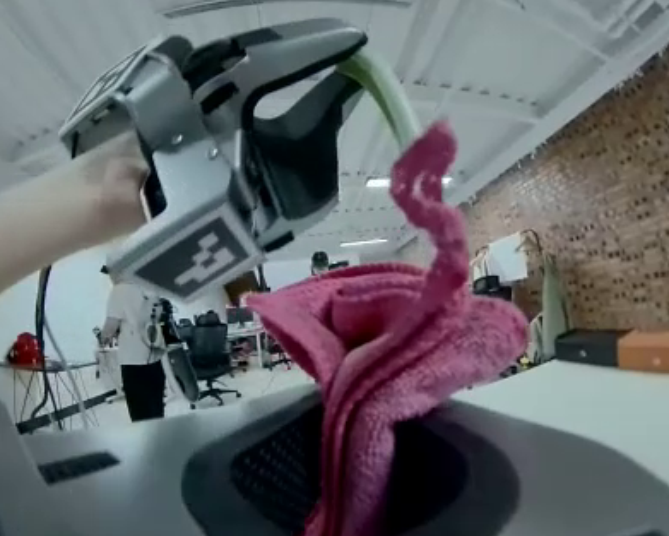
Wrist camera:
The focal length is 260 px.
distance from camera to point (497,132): 258.1 cm.
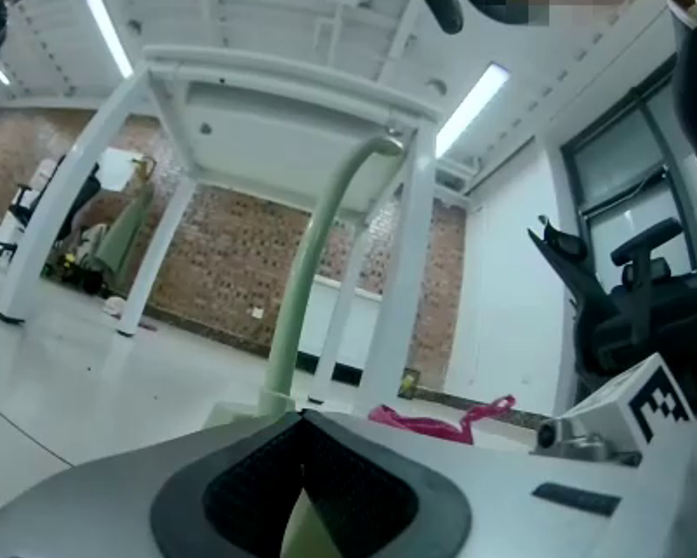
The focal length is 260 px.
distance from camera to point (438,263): 312.3 cm.
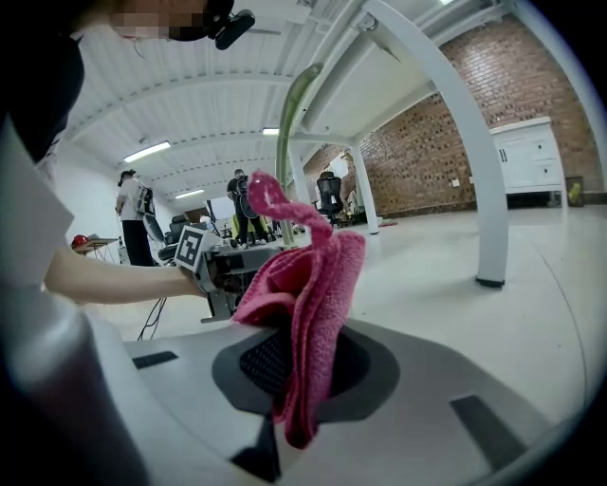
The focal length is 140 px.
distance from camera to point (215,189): 537.3 cm.
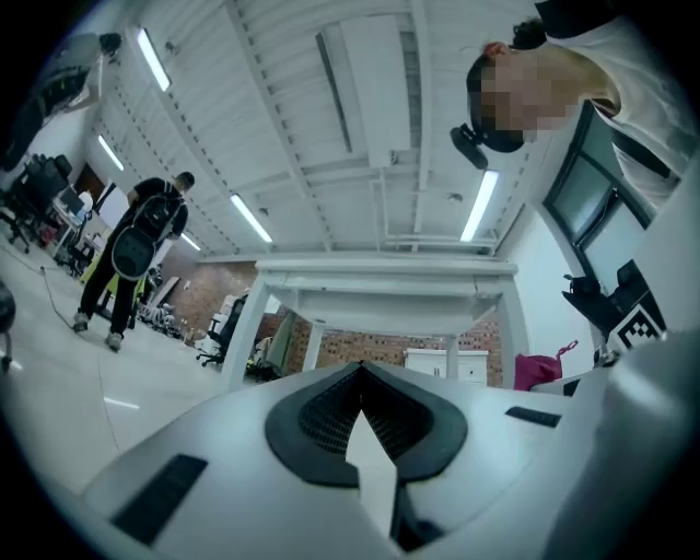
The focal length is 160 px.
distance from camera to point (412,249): 306.2 cm.
